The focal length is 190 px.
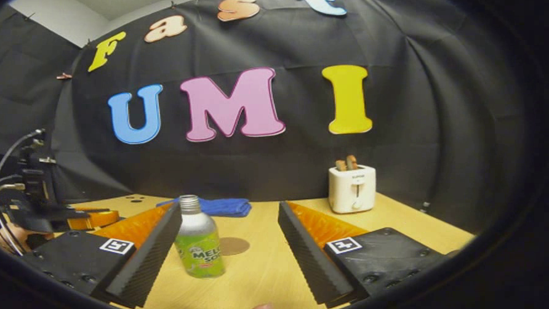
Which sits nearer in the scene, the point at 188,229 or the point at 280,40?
the point at 188,229

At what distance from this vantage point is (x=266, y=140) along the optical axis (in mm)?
631

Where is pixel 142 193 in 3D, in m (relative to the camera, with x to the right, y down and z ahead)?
(-0.582, 0.218, 0.671)

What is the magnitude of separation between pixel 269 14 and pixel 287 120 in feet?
1.73

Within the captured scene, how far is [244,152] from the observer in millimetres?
636

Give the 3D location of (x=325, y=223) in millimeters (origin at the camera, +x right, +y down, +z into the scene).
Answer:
(37, 51, 113)

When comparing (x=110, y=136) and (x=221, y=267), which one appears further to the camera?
(x=110, y=136)

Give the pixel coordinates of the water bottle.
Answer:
[199,245]

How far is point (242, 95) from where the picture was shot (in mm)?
600

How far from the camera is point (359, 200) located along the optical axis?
488 mm

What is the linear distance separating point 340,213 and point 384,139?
0.37 m

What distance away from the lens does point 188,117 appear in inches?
24.13

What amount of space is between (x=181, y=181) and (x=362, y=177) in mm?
644

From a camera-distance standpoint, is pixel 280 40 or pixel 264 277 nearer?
pixel 264 277

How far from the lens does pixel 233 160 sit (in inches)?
25.23

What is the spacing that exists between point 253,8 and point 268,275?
986mm

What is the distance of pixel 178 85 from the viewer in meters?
0.59

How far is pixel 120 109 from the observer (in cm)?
58.5
